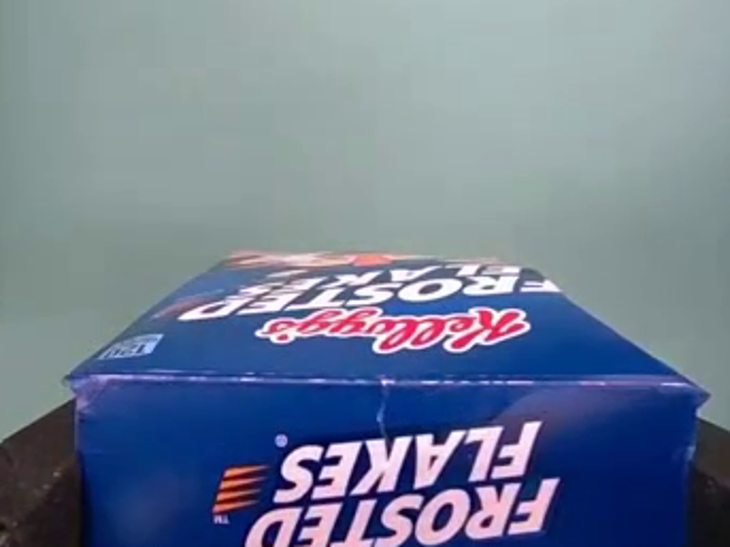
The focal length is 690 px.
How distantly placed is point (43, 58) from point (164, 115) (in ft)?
0.17

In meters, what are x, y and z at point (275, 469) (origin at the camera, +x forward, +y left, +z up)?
(0.069, 0.009, -0.020)

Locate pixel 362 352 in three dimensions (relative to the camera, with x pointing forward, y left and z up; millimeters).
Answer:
(78, 0, -9)

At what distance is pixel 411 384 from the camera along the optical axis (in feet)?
0.23

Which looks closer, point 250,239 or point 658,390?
point 658,390

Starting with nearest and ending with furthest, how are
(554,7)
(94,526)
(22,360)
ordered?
(94,526)
(22,360)
(554,7)

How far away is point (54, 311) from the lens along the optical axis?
26.0 centimetres

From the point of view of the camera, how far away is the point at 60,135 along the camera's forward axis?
0.865 feet

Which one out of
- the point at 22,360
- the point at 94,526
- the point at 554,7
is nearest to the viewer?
the point at 94,526

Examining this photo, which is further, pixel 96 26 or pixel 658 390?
pixel 96 26

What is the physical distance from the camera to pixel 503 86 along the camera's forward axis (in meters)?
0.28

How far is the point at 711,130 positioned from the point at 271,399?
281mm

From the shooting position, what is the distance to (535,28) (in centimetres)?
28.4

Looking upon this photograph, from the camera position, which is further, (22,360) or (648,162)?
(648,162)

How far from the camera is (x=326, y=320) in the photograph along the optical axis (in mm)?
90

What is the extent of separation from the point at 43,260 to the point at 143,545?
0.723 feet

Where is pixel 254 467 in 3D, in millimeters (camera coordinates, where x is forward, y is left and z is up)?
(69, 11, -20)

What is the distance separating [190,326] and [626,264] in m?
0.24

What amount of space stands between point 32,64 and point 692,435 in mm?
269

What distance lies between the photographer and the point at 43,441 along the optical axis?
0.07 meters

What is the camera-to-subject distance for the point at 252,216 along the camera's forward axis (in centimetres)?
27.0

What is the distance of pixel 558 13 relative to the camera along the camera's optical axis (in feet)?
0.94
